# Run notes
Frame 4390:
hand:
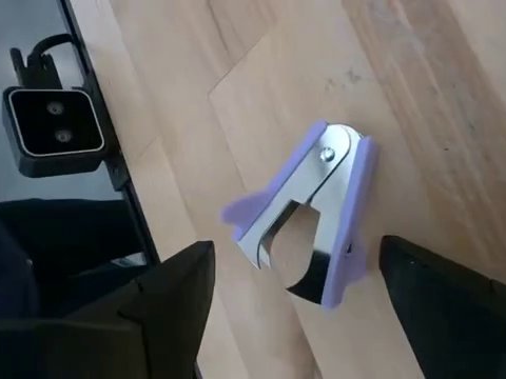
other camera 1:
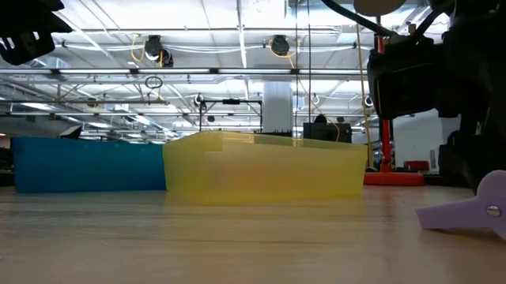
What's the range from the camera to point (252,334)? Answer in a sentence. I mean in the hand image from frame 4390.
Seen from the camera, point (252,334) lies at a depth of 0.153 meters.
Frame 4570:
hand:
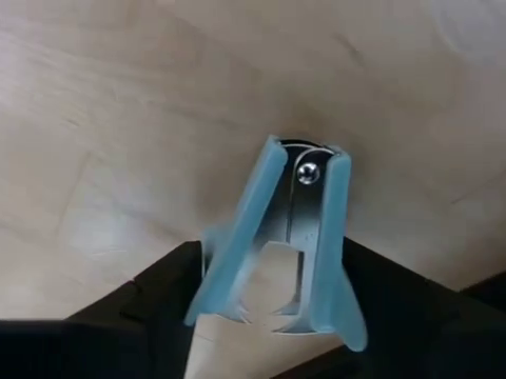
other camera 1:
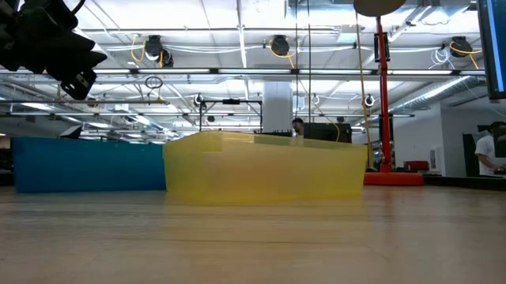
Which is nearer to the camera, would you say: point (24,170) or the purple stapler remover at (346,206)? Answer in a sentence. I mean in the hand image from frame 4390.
Comparing point (24,170) with the purple stapler remover at (346,206), the nearer to the camera is the purple stapler remover at (346,206).
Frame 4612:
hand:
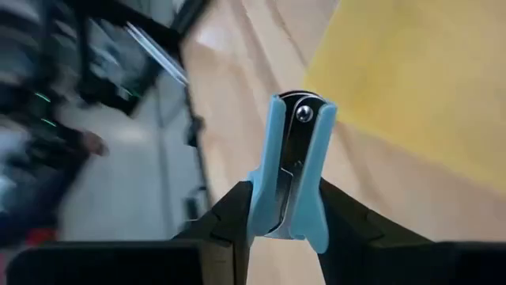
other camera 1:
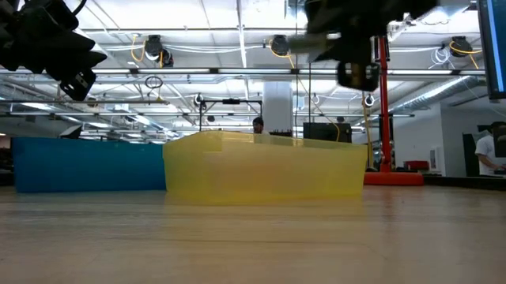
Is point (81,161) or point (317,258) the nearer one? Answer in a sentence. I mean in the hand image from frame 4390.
The nearer to the camera, of point (81,161) and point (317,258), is point (317,258).
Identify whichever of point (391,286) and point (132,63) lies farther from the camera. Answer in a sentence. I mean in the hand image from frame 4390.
Of point (391,286) and point (132,63), the more remote from the camera is point (132,63).
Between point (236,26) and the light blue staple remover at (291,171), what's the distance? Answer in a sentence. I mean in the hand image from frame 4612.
In the real scene, point (236,26) and the light blue staple remover at (291,171) are separated by 0.401 meters, point to point.
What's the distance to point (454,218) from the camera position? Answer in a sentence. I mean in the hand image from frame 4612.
The z-distance from the camera to point (454,218) is 0.187 meters.
